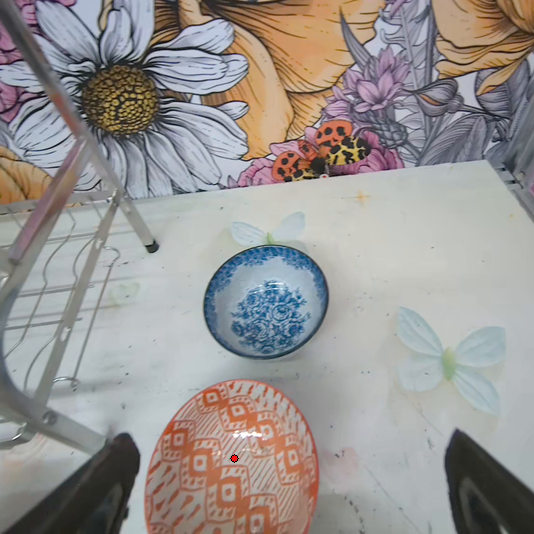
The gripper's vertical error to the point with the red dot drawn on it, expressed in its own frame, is 156 mm down.
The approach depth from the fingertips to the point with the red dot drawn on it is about 103 mm.
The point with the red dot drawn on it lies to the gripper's left.
